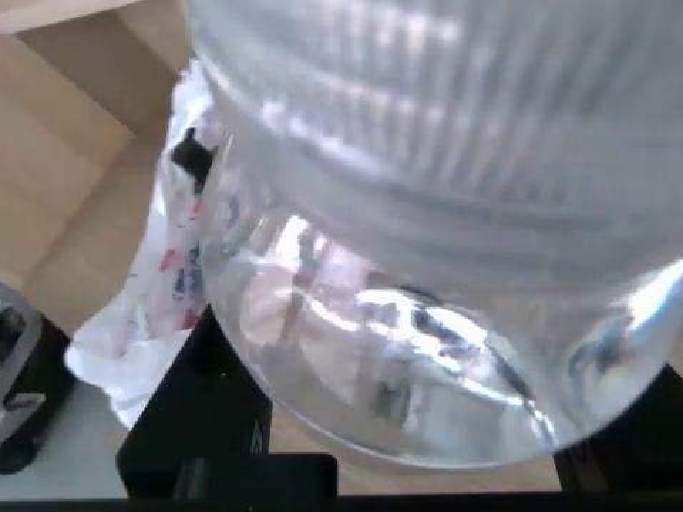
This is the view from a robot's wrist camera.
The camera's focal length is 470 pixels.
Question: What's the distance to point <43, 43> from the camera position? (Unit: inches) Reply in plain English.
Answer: From the lens, point <43, 43> is about 28.8 inches away.

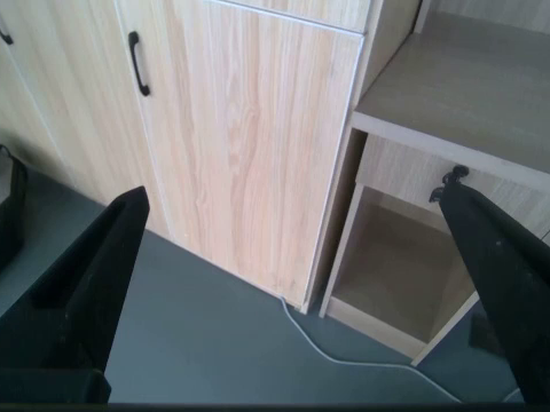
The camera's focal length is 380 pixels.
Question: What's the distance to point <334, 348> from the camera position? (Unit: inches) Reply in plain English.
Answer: From the lens, point <334, 348> is about 41.7 inches away.

